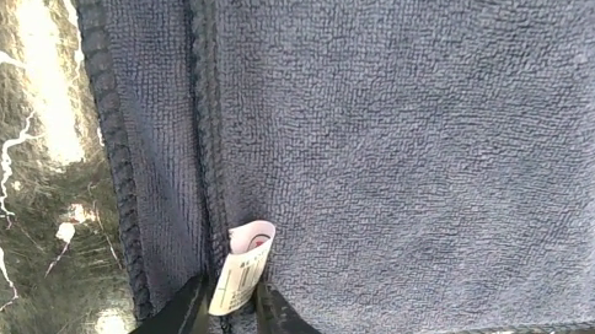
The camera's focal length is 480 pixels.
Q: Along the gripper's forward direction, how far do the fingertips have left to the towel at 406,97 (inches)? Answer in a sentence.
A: The remaining forward travel before the fingers are even with the towel at 406,97 is 0.8 inches.
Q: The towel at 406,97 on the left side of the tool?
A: no
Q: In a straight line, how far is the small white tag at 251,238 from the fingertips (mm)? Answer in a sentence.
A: The small white tag at 251,238 is located 22 millimeters from the end effector's fingertips.
